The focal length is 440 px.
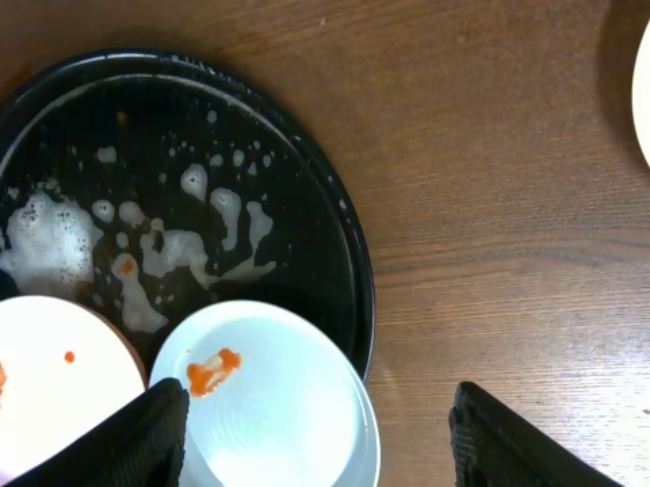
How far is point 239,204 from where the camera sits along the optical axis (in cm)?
32.0

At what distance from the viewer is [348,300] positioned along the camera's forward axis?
31.2cm

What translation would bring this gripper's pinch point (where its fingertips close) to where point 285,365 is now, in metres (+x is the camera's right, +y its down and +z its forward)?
(-0.027, 0.056, 0.228)

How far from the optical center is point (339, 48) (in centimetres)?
29.1

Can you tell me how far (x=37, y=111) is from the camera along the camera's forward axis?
33.8 cm

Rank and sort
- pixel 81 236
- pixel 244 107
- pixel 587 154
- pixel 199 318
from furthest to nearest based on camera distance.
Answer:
pixel 81 236
pixel 199 318
pixel 244 107
pixel 587 154

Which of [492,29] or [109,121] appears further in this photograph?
[109,121]

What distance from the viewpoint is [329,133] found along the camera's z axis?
0.30 metres

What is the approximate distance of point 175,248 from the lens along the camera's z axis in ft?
1.10

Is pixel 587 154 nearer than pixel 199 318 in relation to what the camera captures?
Yes

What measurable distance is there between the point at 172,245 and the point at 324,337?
138 mm

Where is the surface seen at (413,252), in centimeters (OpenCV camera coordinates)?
(6.1, 0.6, 30.2)

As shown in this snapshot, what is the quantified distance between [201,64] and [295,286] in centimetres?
16.7

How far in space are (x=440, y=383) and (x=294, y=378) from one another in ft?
0.34

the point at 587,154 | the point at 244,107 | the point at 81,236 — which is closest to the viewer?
the point at 587,154

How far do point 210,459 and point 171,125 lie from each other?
263 mm

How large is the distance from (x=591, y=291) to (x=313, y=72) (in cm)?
23.1

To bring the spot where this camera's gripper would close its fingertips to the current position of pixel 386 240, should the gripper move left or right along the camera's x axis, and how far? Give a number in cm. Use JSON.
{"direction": "right", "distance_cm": 4.5}

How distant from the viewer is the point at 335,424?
31.7cm

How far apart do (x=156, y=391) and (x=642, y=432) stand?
0.33 m

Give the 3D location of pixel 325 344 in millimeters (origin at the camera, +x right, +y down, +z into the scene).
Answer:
(0, 69, 303)

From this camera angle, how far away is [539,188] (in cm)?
27.9

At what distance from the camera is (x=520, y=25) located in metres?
0.27

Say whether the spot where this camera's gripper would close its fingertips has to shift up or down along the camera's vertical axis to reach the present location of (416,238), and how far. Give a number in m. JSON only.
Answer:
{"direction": "up", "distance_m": 0.038}

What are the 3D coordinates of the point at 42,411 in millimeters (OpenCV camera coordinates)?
(-252, 151, 384)

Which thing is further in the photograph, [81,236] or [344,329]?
[81,236]

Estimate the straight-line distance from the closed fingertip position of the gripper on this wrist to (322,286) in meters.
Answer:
0.22
